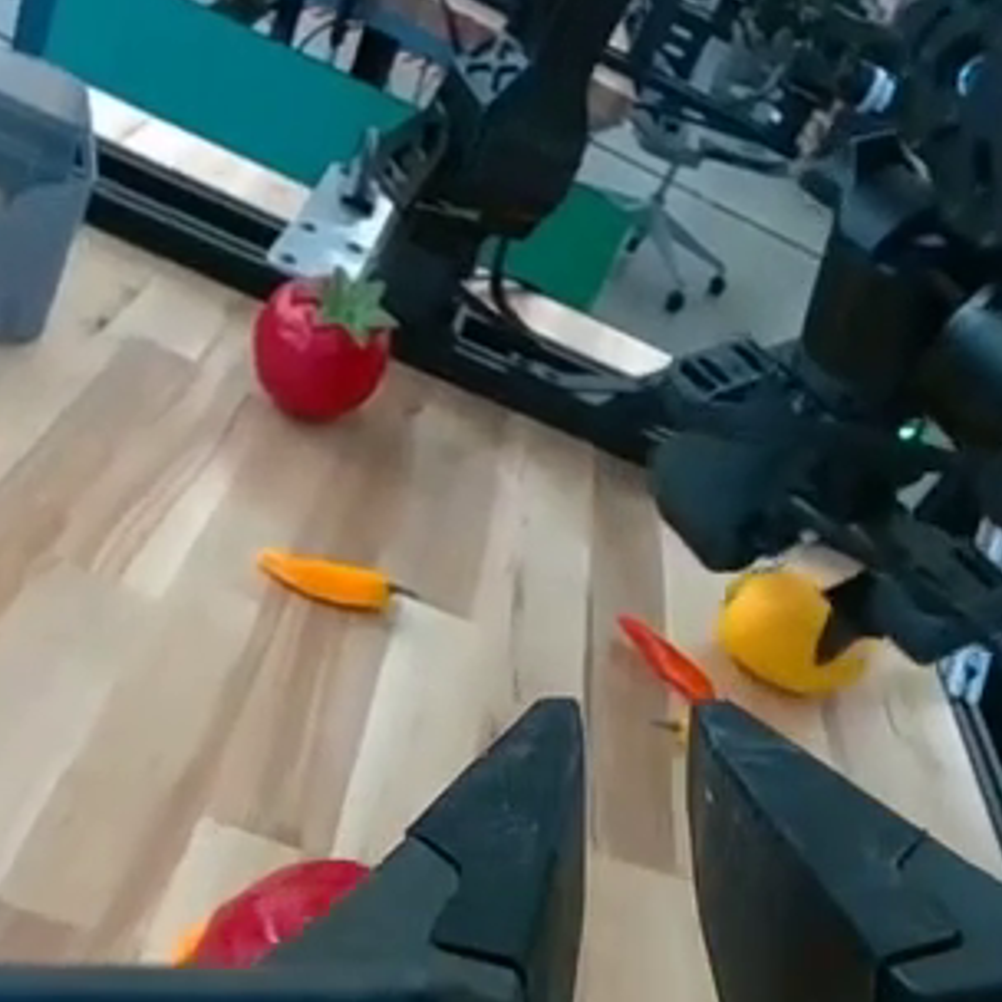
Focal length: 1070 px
<question>If the red pepper at pixel <667, 660> is to end up where the red fruit at pixel <324, 341> is now, must it go right or left in the camera view?</question>
<answer>Left.</answer>
<question>Supposing the image were spun a quarter turn twice, would the red fruit at pixel <324, 341> lie to the right or left of the red pepper at pixel <667, 660>?</question>
<answer>Right.</answer>
<question>If a printer prints this photo starting from its top edge, which of the red pepper at pixel <667, 660> or the red fruit at pixel <324, 341> gets printed first?</question>
<answer>The red fruit.</answer>
